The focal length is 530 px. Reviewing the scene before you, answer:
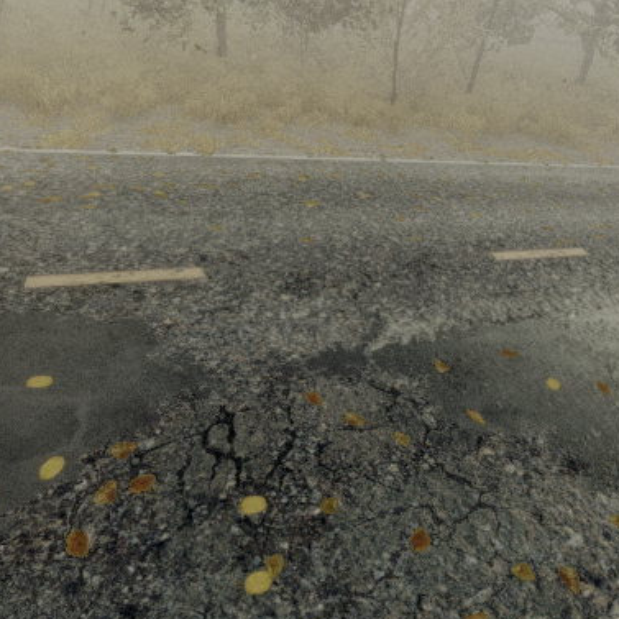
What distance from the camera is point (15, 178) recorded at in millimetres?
6313

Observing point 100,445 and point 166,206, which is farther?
point 166,206

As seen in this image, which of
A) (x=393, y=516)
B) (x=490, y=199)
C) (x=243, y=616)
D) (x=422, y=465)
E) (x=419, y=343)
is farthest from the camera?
(x=490, y=199)

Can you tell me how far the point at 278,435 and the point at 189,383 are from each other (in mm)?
767

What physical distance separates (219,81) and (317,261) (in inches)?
317

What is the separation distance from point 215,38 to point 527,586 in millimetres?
17351

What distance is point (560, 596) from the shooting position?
3.17 meters

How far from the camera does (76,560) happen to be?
2.92m

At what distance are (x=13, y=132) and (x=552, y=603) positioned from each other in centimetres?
898

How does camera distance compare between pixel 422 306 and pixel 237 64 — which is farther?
pixel 237 64

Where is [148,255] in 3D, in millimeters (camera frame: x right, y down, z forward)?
(-1586, -565, 5220)

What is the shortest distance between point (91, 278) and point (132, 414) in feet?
5.48

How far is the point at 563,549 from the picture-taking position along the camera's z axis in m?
3.39

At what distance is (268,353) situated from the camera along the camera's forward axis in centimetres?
431

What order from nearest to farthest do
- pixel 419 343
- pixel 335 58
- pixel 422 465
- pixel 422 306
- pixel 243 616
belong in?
pixel 243 616 < pixel 422 465 < pixel 419 343 < pixel 422 306 < pixel 335 58

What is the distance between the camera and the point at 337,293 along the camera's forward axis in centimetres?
515

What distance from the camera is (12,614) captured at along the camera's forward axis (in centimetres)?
270

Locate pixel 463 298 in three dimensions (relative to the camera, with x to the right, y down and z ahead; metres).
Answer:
(1.60, -0.15, 5.42)

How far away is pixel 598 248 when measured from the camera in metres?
6.93

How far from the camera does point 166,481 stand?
333 centimetres

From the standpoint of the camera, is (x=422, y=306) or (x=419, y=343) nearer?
(x=419, y=343)

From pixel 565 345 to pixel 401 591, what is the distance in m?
2.99

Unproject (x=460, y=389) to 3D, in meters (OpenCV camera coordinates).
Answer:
(1.22, 0.62, 4.32)
